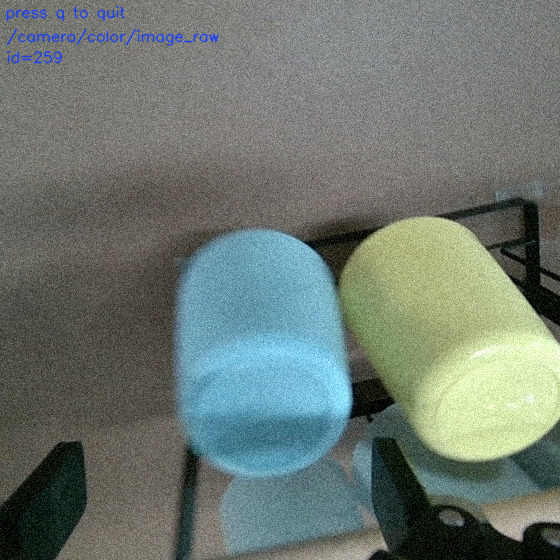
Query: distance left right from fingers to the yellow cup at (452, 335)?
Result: Right: 7.5 cm
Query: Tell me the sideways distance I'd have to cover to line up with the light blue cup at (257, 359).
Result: Right: 0.9 cm
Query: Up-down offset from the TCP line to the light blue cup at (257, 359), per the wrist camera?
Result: Up: 2.8 cm
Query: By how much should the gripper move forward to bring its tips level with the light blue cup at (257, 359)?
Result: ~0.9 cm
